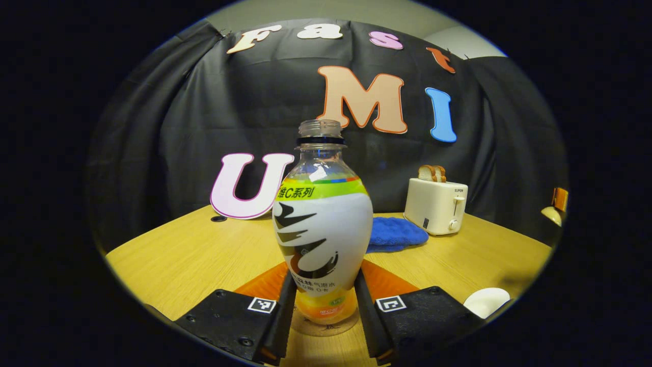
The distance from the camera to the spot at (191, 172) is twenty-one inches.
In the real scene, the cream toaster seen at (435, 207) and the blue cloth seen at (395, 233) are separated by six inches, point to point.
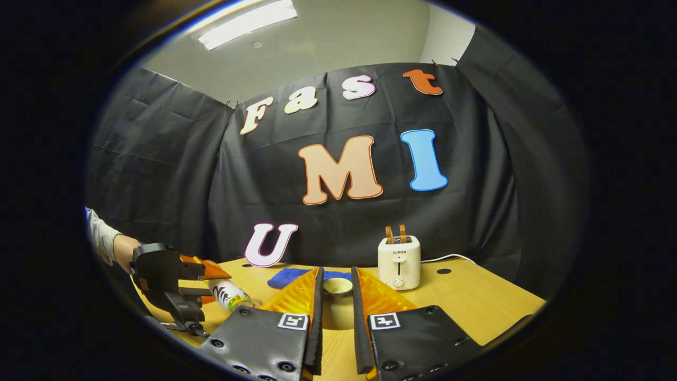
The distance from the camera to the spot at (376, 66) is thirty-four inches.
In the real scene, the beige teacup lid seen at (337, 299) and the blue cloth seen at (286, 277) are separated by twenty-two inches, point to point.
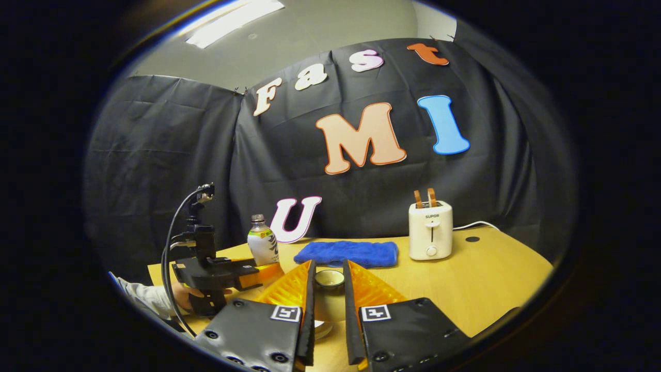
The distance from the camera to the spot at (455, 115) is twenty inches.
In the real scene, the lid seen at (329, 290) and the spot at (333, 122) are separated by thirty-two inches, point to point.
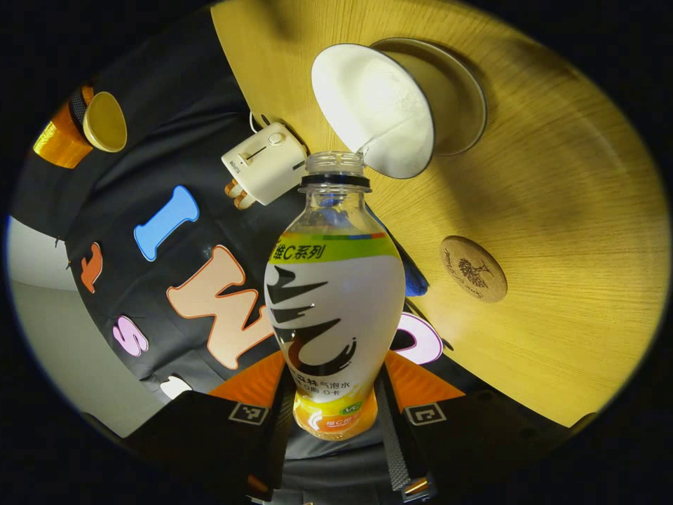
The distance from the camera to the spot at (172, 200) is twenty-two inches.
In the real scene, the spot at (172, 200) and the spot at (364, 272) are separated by thirty inches, point to point.
